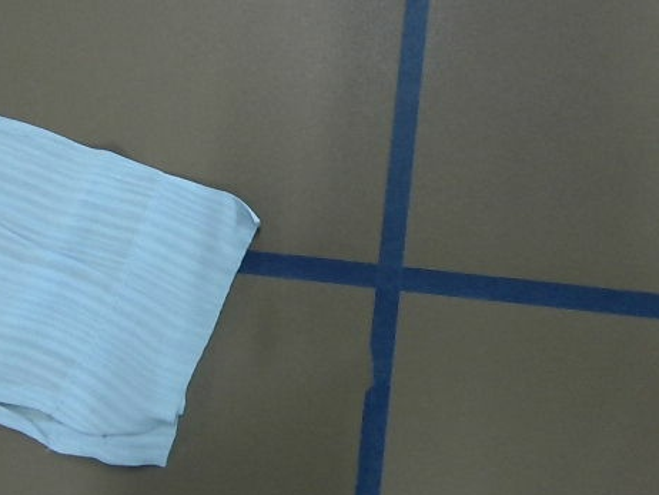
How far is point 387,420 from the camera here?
0.263 m

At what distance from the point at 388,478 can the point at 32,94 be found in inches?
8.72

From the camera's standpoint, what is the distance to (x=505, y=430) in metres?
0.261

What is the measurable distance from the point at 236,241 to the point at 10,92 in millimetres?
123

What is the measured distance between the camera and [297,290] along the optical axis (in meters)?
0.270

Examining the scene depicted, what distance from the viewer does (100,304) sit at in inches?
10.72

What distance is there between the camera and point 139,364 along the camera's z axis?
26.4 cm

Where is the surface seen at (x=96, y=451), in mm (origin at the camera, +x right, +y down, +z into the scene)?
(-94, 82, 264)

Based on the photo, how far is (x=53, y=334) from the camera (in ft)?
0.890

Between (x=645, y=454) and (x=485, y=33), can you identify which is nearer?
(x=645, y=454)

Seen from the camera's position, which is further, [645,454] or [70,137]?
[70,137]

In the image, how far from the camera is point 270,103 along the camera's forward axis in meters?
0.279

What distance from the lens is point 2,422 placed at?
269 millimetres

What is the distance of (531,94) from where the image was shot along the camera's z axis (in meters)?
0.273

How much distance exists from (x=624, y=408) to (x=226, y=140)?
7.54 inches

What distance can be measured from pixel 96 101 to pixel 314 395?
15.6cm

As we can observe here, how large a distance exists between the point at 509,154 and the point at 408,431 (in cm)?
11.9

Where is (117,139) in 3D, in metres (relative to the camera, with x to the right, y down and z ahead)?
(-0.091, -0.047, 0.281)

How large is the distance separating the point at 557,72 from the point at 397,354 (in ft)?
0.437

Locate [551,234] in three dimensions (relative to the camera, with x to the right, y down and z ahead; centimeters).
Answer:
(8.9, -0.5, 26.7)
